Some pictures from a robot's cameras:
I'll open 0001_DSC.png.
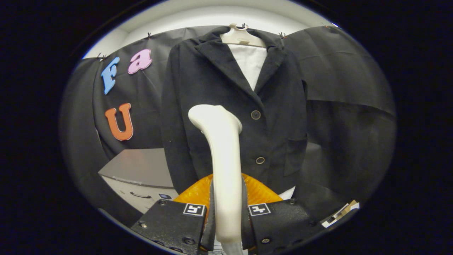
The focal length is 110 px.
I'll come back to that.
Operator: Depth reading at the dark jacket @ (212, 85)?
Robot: The dark jacket @ (212, 85) sits about 22.4 cm away.
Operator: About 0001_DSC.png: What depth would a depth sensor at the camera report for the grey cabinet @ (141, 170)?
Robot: The camera is 29.6 cm from the grey cabinet @ (141, 170).
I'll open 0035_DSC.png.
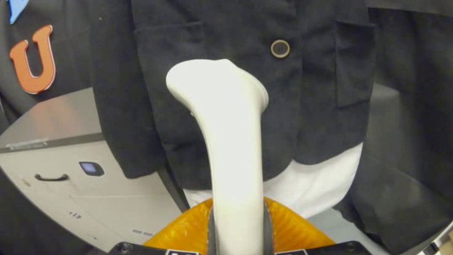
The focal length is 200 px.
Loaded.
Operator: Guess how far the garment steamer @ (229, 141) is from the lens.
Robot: The depth is 12.7 cm.
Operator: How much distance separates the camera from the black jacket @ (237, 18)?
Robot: Estimated at 19.0 cm.
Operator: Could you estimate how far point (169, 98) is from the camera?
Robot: Approximately 21.2 cm.
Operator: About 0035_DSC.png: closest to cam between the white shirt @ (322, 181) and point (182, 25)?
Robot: Point (182, 25), I think.
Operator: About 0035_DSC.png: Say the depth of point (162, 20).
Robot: Estimated at 17.9 cm.
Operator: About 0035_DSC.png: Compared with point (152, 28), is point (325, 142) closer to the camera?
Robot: No.
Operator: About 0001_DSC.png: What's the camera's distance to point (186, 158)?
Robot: Point (186, 158) sits about 24.4 cm away.
